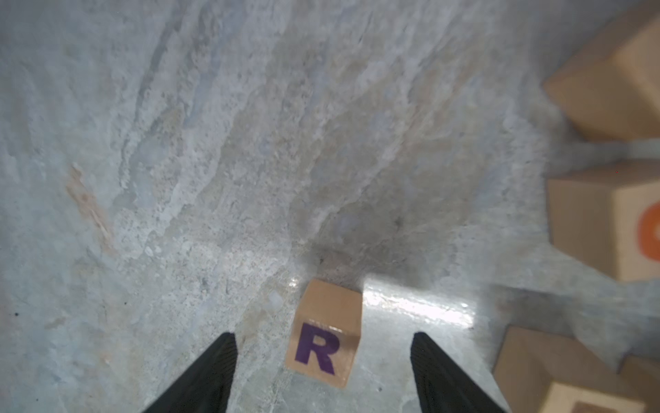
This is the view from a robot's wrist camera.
Input: If the image were spun a whole turn in its own plane, would the brown-lettered block at (326, 331) lie to the right or left of the plain wooden cube at (583, 215)?
Output: left
Input: Camera's view: is leftward or rightward the way to push the brown-lettered block at (326, 331) so it ends up touching the plain wooden cube at (583, 215)?
Output: rightward
